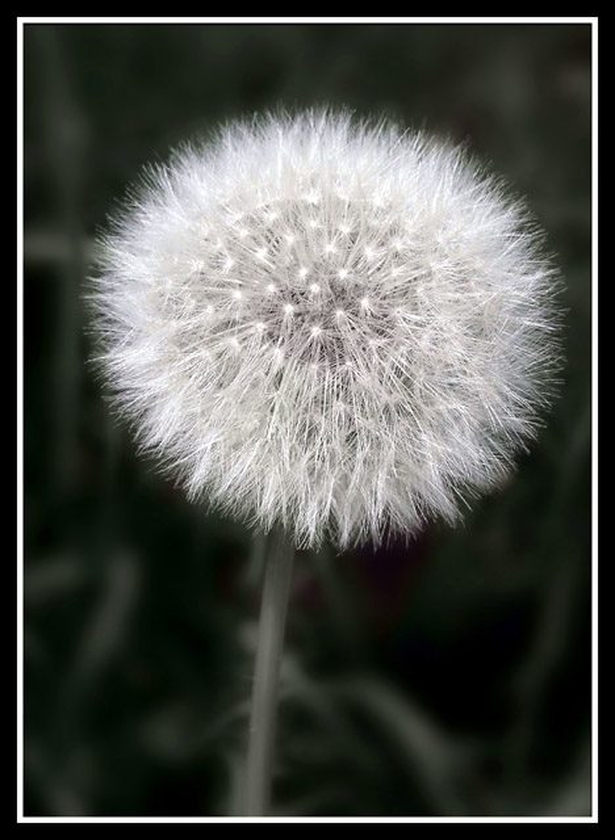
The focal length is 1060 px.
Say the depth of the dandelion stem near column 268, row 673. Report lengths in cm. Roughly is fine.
Approx. 10 cm.

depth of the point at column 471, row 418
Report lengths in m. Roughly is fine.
Approx. 0.10 m.

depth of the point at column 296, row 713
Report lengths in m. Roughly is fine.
Approx. 0.13 m.

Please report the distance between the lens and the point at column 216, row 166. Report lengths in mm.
Approx. 109 mm.

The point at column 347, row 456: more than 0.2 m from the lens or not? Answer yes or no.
No.

